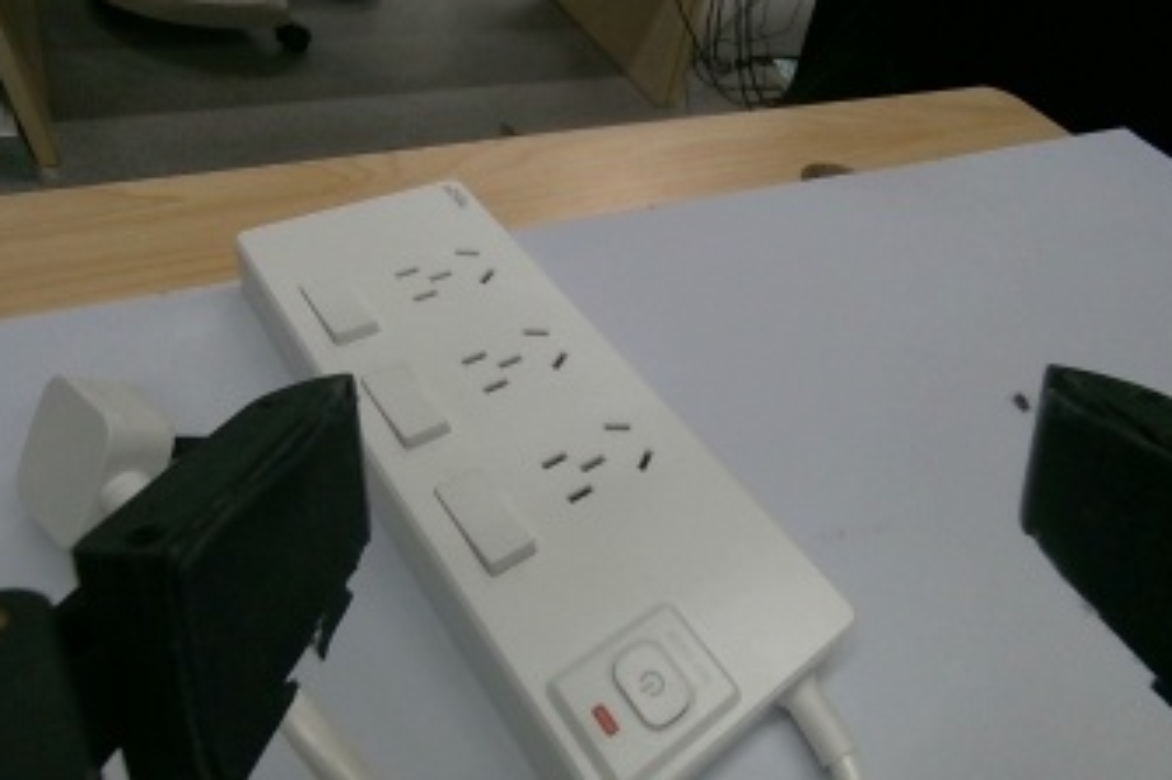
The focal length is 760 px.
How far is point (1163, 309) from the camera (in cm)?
37.9
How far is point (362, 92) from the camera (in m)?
1.603
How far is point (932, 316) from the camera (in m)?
0.336
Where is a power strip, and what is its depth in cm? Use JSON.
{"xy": [638, 610], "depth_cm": 19.0}
